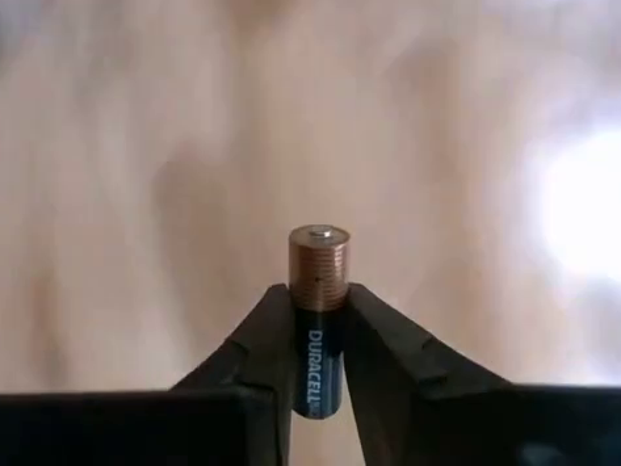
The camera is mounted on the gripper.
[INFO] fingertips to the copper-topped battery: 27 mm
